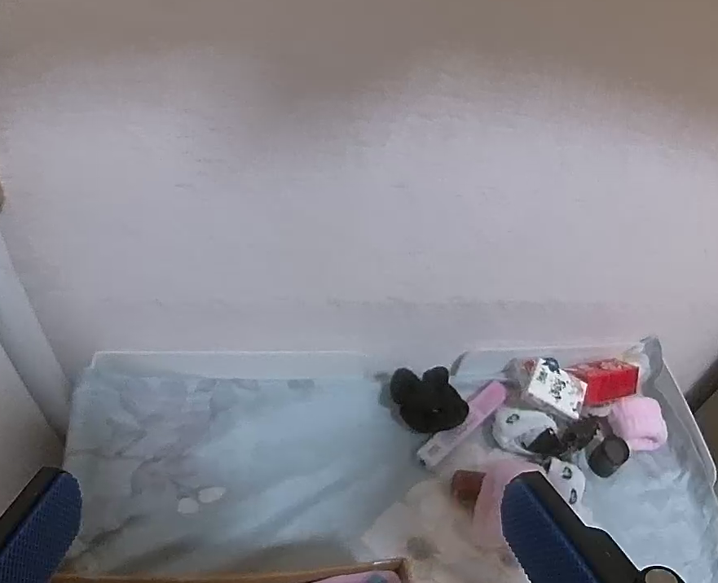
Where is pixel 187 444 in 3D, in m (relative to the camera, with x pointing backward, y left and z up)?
(-0.428, 0.159, -0.141)

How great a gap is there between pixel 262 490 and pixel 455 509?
18.0 cm

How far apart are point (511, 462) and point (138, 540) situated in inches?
13.58

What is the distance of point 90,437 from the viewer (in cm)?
39.9

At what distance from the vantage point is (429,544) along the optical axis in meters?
0.394

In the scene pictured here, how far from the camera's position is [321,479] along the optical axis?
43.7 cm

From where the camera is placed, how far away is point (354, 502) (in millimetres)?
424

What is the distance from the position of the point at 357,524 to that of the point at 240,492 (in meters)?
0.110

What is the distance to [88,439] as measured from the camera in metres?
0.399

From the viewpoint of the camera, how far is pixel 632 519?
427mm

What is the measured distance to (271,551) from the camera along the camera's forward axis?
0.378m

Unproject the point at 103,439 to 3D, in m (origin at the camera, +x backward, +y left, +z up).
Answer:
(-0.404, 0.236, -0.134)

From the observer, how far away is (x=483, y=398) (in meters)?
0.455

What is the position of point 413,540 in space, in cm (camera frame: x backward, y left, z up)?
(-39.8, -5.3, -21.6)

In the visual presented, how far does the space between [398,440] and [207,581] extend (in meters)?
0.254

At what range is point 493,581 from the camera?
1.197ft

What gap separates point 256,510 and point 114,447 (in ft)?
0.487

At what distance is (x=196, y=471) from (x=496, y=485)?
0.274 m
